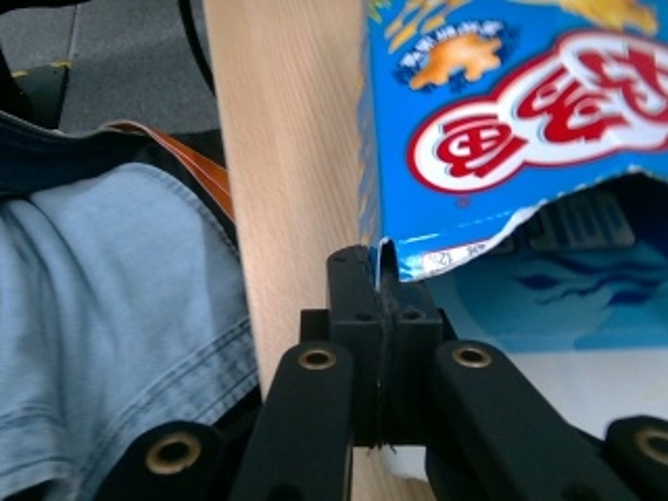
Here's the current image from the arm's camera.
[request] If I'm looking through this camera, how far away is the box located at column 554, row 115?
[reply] 9.5 cm
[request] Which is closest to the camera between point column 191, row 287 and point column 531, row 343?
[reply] Point column 531, row 343
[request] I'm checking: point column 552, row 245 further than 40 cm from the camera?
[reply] No
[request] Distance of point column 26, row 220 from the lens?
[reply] 23.7 cm
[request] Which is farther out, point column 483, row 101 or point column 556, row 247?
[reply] Point column 556, row 247
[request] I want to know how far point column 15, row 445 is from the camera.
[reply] 14.7 cm
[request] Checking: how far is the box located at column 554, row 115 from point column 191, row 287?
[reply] 17.8 cm
